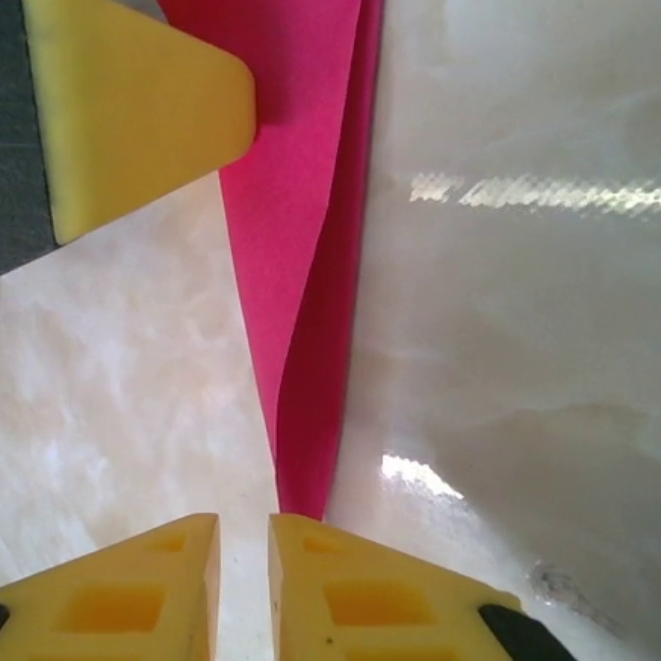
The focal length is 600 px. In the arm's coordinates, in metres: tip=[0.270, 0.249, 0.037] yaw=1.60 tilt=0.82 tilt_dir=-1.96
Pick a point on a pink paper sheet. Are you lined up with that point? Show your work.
Pink paper sheet: pixel (294, 11)
Going straight down, the gripper lands at: (350, 484)
Error right in the image ≈ -0.008 m
Error up in the image ≈ 0.086 m
Image right, in the arm's axes = (cos(yaw), sin(yaw)) = (cos(1.60), sin(1.60)) = (-0.029, 1.000)
Image up, in the arm's axes = (-sin(yaw), cos(yaw)) = (-1.000, -0.029)
Move = error right × image right + error up × image up = -0.008 × (-0.029, 1.000) + 0.086 × (-1.000, -0.029) = (-0.086, -0.010) m
Target = tip + move = (0.270, 0.249) + (-0.086, -0.010) = (0.184, 0.239) m
Distance to move = √((-0.086)² + (-0.010)²) = 0.087 m
Lined up (within 0.02 m)? 0.087 ≥ 0.02, so no
